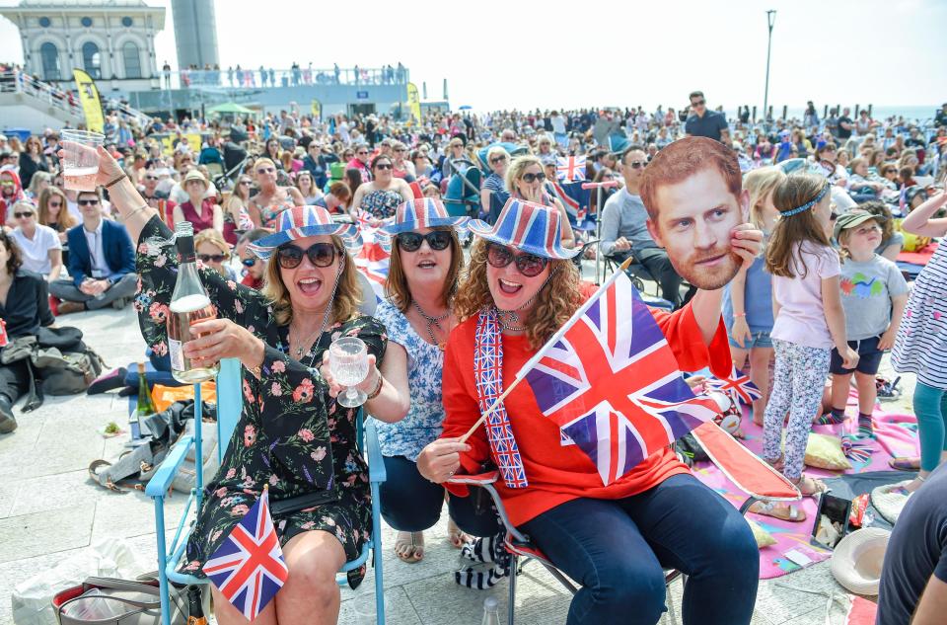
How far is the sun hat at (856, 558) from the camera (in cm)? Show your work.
Endpoints: (865, 528), (865, 596)
Physical size ≈ 30.2 cm
Size in the image = 596 - 528 = 68 px
Focal length ≈ 670 px
Depth = focal length · physical size / size in the image = 670 · 30.2 / 68 = 297.6 cm
